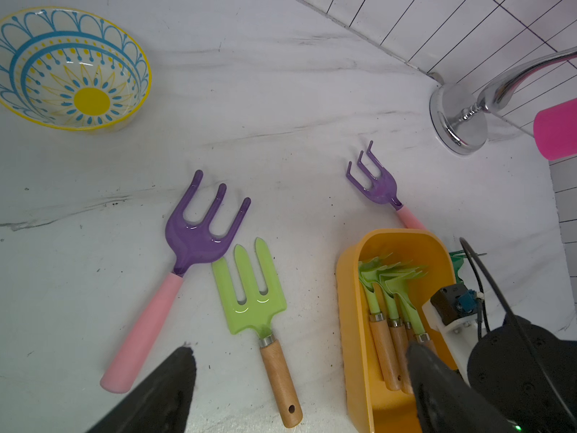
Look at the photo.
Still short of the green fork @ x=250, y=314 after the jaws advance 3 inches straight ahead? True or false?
true
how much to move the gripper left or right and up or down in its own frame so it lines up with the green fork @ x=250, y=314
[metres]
left 0.048 metres; down 0.137 metres
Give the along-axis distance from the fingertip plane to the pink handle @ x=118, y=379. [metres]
0.069 metres
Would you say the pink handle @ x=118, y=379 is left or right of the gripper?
left
